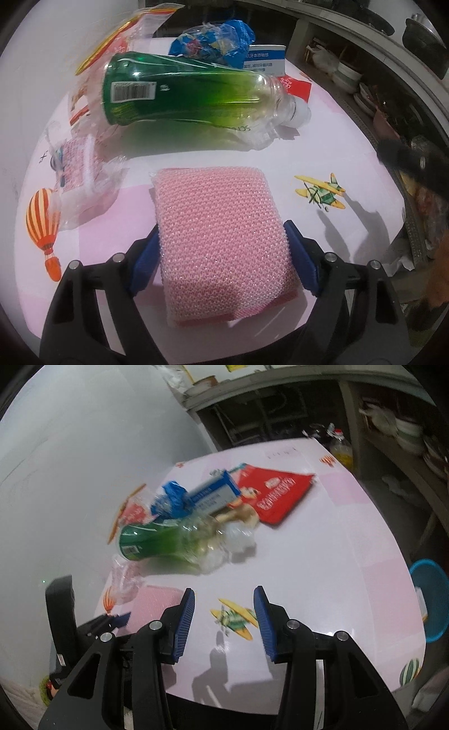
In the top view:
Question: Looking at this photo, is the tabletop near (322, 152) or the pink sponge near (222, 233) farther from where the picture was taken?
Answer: the tabletop

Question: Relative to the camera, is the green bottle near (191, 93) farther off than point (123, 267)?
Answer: yes

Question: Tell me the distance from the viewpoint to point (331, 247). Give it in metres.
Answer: 0.131 metres

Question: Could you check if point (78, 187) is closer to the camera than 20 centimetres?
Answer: yes

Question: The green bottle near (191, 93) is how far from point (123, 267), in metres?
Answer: 0.126 metres

